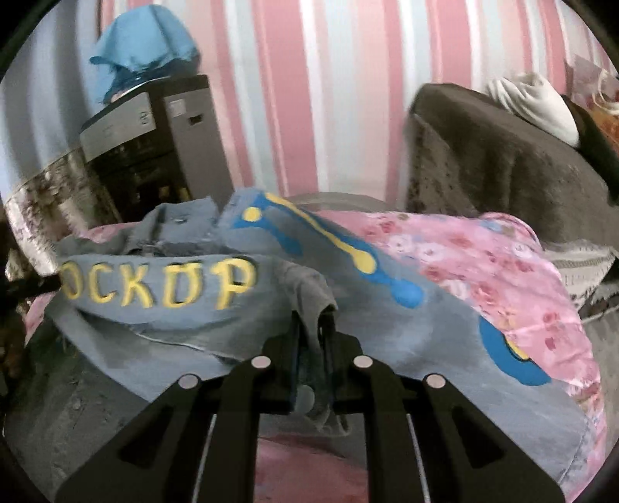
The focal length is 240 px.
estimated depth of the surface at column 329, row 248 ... 22.3cm
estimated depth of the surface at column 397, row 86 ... 54.9cm
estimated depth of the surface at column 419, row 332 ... 17.0cm
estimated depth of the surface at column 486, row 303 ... 19.4cm
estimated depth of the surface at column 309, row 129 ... 69.1cm
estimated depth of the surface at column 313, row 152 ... 74.3cm
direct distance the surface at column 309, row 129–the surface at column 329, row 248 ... 61.2cm
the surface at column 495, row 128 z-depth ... 25.9cm
